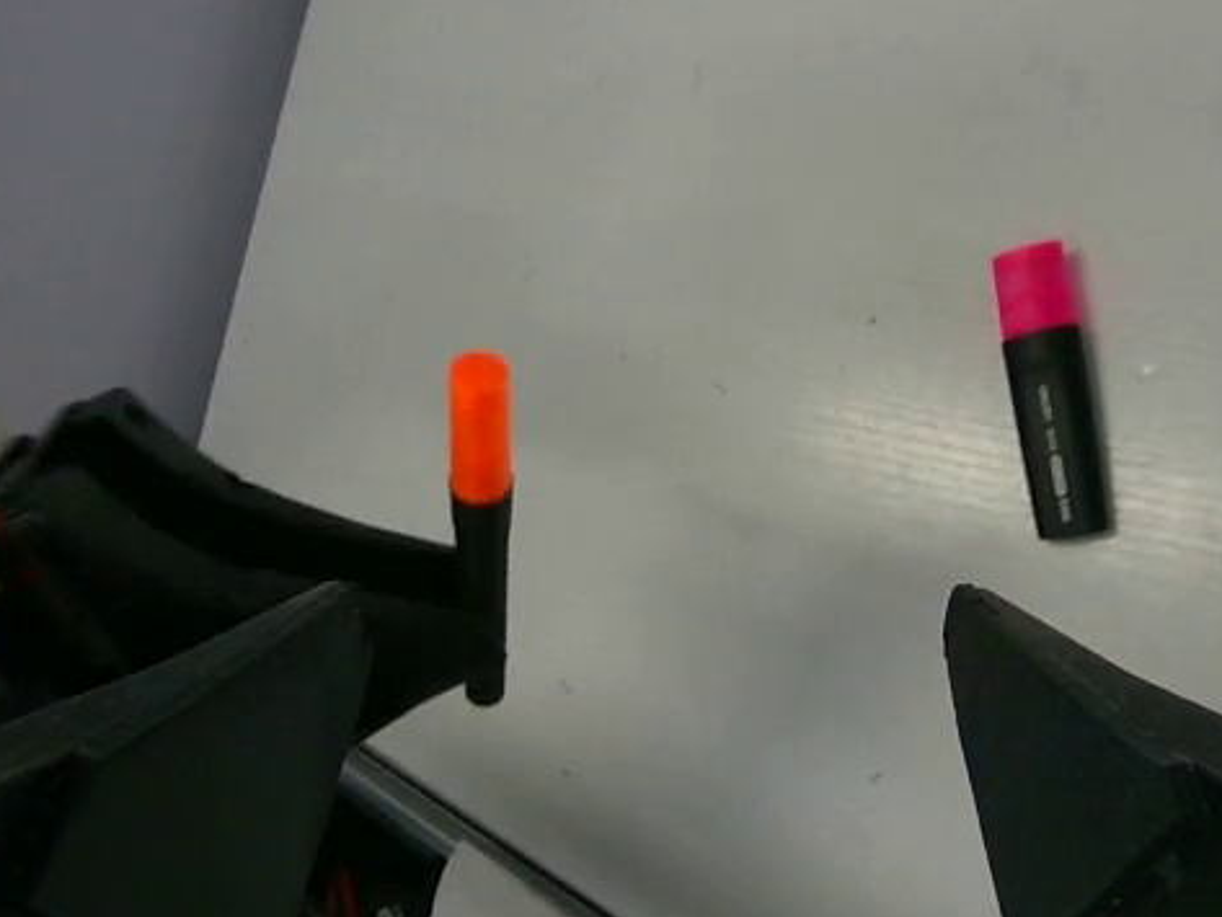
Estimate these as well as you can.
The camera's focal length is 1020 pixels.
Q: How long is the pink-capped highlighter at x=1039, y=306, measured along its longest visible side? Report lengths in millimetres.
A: Approximately 104 millimetres
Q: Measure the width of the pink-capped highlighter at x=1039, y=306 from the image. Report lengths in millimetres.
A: Approximately 26 millimetres
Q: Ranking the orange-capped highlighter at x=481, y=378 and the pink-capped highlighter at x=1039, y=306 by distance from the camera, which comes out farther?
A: The pink-capped highlighter
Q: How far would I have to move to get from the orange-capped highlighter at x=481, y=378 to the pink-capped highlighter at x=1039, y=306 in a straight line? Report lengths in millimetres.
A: Approximately 202 millimetres
